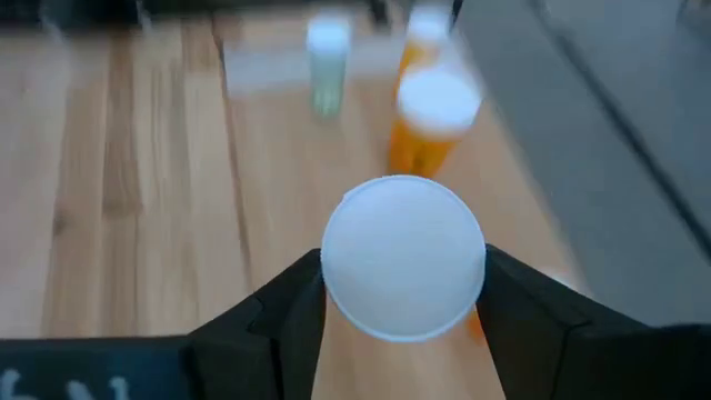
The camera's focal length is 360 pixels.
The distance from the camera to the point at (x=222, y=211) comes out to 37.5 centimeters.
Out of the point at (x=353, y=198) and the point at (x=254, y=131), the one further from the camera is the point at (x=254, y=131).
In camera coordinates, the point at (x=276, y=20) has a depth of 51.2 centimeters.
